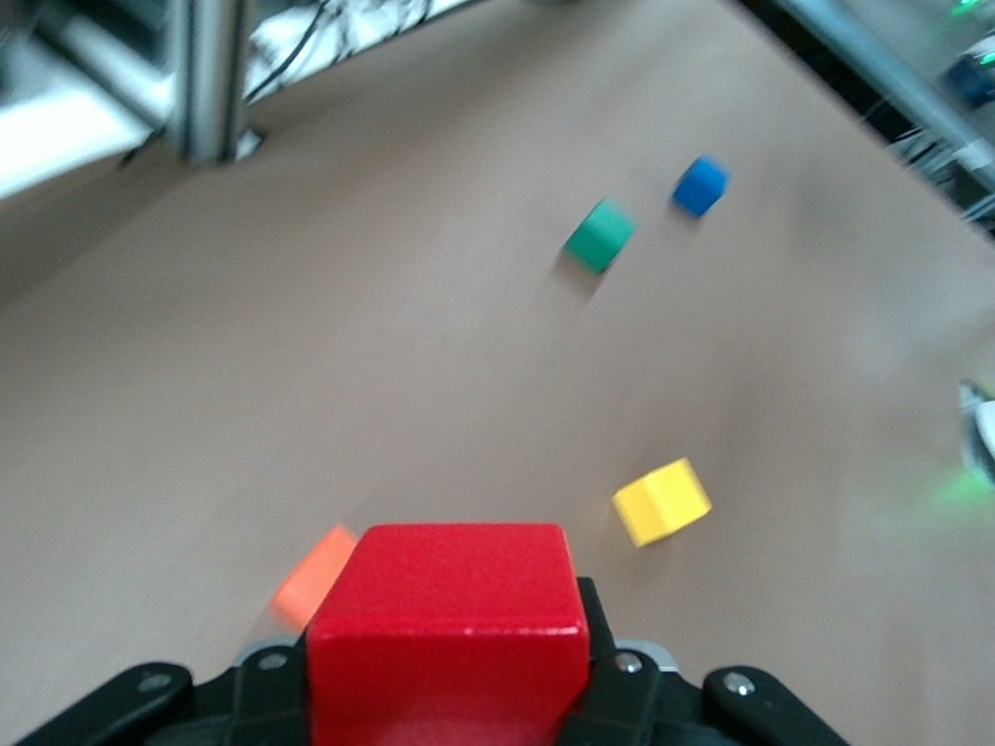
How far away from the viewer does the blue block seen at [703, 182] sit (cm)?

78.0 cm

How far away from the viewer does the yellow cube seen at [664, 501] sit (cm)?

49.9 cm

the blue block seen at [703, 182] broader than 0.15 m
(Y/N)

N

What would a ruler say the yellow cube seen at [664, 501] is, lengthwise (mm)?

74 mm

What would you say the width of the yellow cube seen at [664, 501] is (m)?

0.050 m

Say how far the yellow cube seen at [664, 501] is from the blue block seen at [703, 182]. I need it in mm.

472 mm

